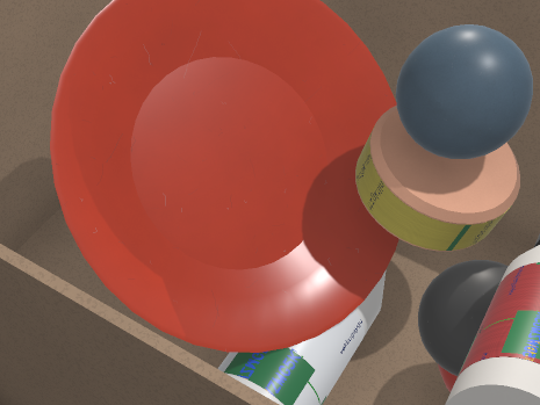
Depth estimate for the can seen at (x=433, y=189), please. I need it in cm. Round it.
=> about 40 cm
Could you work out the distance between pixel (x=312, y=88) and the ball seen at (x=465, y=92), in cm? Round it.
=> about 12 cm
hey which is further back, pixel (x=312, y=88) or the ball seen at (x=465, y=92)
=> pixel (x=312, y=88)
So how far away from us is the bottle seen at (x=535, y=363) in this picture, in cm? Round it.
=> about 24 cm
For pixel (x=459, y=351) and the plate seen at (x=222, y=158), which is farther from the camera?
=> the plate seen at (x=222, y=158)
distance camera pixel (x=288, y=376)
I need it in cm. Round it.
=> about 40 cm
